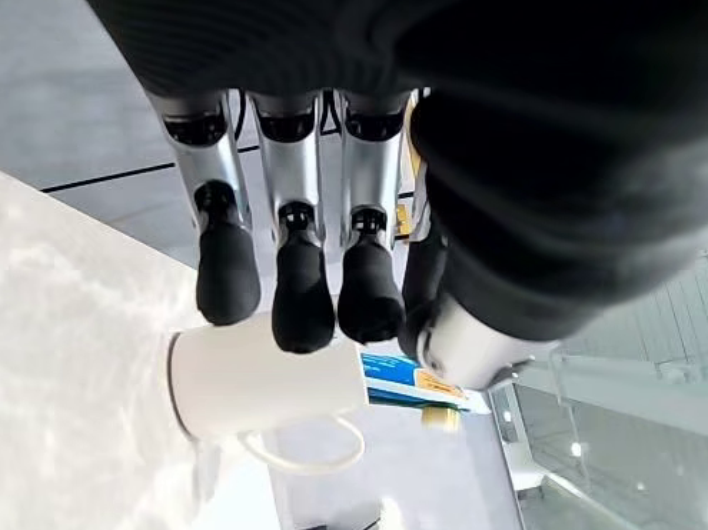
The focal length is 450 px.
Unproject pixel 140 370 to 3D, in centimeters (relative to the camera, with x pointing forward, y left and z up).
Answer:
(26.6, 13.0, -6.5)

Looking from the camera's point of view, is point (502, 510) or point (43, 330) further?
point (502, 510)

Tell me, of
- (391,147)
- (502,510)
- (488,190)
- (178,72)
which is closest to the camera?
(488,190)

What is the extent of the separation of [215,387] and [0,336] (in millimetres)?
141

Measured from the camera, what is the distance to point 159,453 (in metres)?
0.264

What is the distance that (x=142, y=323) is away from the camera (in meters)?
0.278

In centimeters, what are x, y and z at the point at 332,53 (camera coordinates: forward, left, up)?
(7.5, 0.4, 3.5)

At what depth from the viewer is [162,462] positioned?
10.46 inches

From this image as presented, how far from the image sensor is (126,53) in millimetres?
86

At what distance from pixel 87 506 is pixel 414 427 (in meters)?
0.500

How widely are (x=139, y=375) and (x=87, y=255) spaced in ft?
0.254

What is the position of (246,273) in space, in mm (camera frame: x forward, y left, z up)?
(126, 31, -3)

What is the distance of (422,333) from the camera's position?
110 mm

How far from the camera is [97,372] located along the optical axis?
0.222 meters

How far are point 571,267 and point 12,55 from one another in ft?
2.592

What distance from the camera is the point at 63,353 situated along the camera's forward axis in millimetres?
202

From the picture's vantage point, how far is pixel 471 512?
628 mm

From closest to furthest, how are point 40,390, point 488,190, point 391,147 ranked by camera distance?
point 488,190
point 391,147
point 40,390

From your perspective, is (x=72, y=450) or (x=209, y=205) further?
(x=72, y=450)

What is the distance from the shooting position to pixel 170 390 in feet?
0.967

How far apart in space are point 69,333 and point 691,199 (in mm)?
238

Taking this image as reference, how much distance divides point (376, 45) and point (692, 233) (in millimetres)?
50

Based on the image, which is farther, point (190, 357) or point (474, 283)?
point (190, 357)
